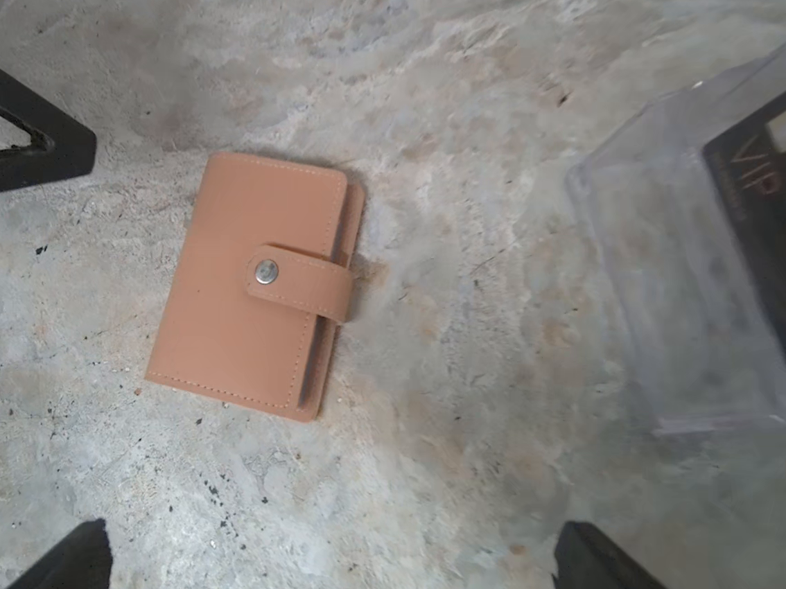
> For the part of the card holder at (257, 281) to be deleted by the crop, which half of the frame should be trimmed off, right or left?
Left
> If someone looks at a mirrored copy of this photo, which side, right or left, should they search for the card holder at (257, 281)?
Right
